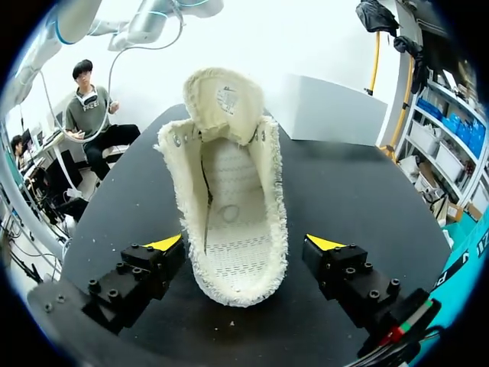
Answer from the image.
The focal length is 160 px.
Q: How wide is the shoe @ 229,199 where the fingers would close on it?
A: 80 millimeters
Q: At what distance from the camera does the shoe @ 229,199 appear?
A: 175 millimeters
